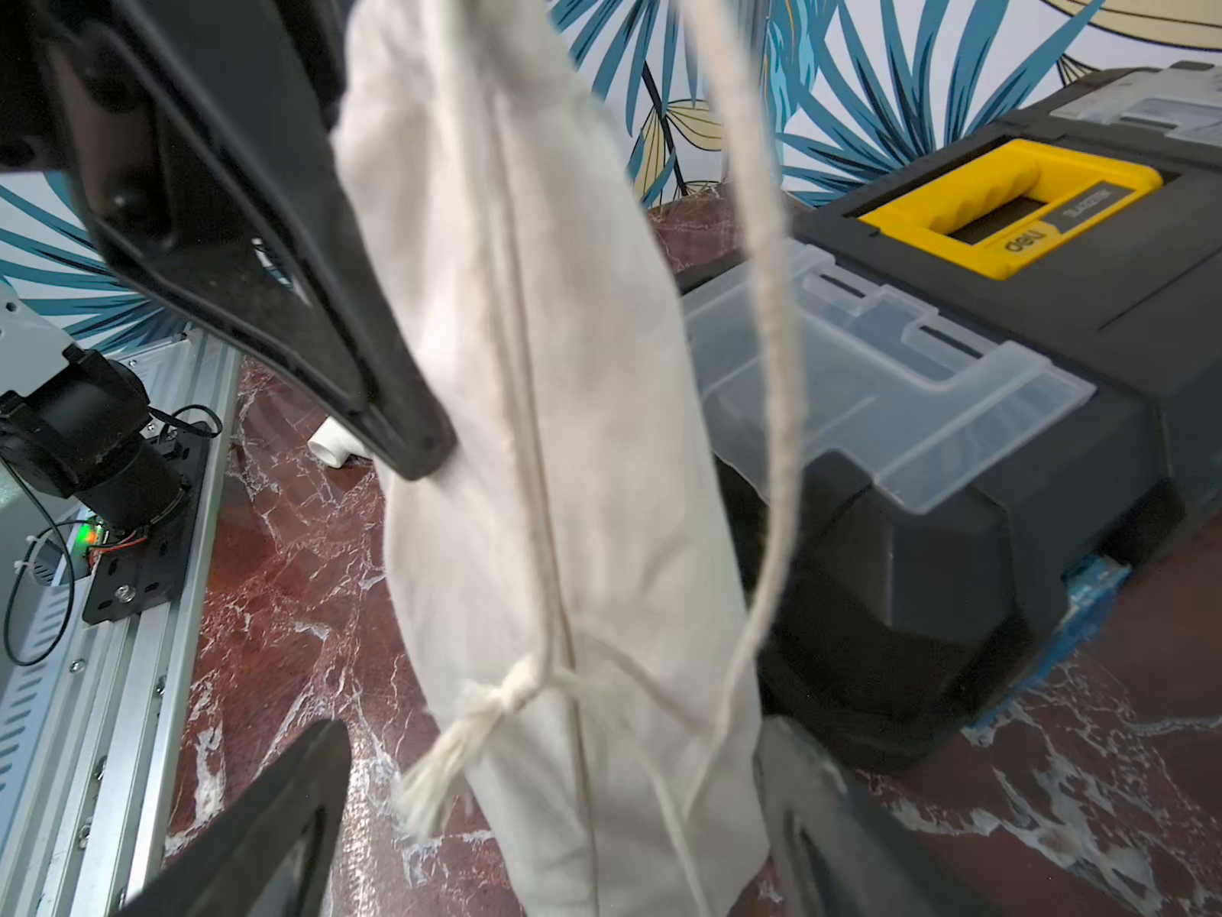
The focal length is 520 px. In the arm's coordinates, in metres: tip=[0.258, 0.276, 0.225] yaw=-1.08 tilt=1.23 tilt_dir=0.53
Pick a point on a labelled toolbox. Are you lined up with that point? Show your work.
Labelled toolbox: at (1048, 291)
Spot straight below the gripper: (603, 891)
Error right in the image ≈ 0.192 m
Error up in the image ≈ 0.154 m
Image right, in the arm's axes = (cos(yaw), sin(yaw)) = (cos(-1.08), sin(-1.08)) = (0.471, -0.882)
Image up, in the arm's axes = (-sin(yaw), cos(yaw)) = (0.882, 0.471)
Move = error right × image right + error up × image up = 0.192 × (0.471, -0.882) + 0.154 × (0.882, 0.471) = (0.226, -0.097) m
Target = tip + move = (0.258, 0.276) + (0.226, -0.097) = (0.484, 0.179) m
Distance to move = √(0.226² + (-0.097)²) = 0.246 m
Lined up (within 0.02 m)? 0.246 ≥ 0.02, so no
